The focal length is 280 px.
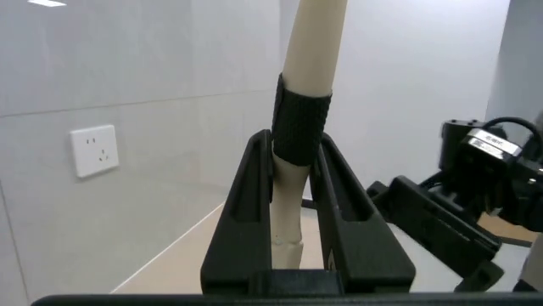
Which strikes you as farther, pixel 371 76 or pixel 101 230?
pixel 371 76

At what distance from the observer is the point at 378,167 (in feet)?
3.593

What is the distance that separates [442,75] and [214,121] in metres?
0.811

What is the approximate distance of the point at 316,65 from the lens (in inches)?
3.28

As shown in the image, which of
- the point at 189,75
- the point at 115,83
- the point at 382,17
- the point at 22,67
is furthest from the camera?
the point at 382,17

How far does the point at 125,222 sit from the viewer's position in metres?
0.556

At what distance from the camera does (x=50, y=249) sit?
1.392 feet

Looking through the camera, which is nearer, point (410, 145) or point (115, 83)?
point (115, 83)

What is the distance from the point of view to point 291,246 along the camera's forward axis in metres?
0.121

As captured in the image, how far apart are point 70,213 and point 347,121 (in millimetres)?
939

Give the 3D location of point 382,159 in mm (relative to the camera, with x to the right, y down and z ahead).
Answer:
(451, -5, 1082)

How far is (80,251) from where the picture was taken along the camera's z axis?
471 mm

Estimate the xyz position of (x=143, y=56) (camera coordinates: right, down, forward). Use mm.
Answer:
(-255, -214, 561)

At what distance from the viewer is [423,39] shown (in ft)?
3.098

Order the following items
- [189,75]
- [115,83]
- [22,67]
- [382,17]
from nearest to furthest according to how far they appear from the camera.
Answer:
[22,67] < [115,83] < [189,75] < [382,17]

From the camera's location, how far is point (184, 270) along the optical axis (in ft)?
2.032

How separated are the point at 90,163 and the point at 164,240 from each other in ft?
0.948

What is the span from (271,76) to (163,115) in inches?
27.77

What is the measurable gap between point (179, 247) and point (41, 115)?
43.4cm

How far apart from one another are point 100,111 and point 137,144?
106mm

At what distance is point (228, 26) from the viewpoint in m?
0.847

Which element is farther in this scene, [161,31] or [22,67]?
[161,31]

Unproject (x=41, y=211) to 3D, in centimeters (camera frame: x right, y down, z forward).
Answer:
(-33.6, 7.5, 40.7)
